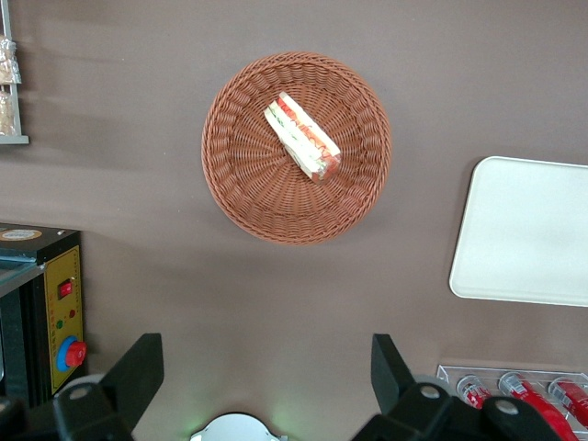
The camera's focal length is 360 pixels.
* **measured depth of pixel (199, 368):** 70.4 centimetres
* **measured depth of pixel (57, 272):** 55.9 centimetres
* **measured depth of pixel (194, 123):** 58.9 centimetres
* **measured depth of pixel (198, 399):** 72.1 centimetres
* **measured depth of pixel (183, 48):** 56.0 centimetres
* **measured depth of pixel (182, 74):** 56.9 centimetres
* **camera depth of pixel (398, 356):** 12.7 centimetres
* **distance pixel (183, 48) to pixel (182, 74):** 4.0 centimetres
